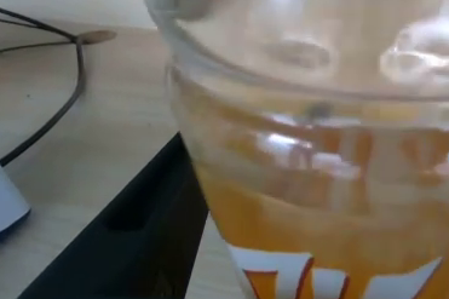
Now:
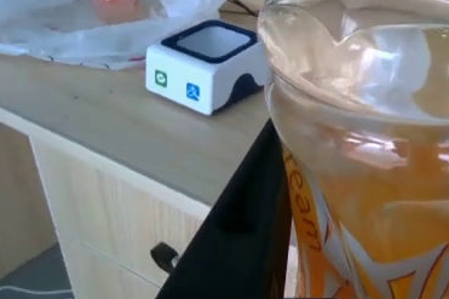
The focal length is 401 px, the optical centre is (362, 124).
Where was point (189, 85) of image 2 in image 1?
out of view
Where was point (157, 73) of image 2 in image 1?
out of view
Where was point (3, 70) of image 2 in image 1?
out of view
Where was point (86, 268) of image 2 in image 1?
out of view
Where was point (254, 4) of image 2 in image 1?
[81, 22]
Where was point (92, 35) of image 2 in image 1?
out of view
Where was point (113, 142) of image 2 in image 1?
out of view
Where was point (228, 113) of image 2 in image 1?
out of view
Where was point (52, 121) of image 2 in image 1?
out of view
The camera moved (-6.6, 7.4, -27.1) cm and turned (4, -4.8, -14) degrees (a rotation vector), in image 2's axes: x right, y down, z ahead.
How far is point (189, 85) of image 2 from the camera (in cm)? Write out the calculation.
Match in image 1: out of view, so can't triangulate
Estimated depth ≈ 42.7 cm
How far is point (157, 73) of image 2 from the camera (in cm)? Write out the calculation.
Match in image 1: out of view, so can't triangulate
Estimated depth ≈ 44.2 cm
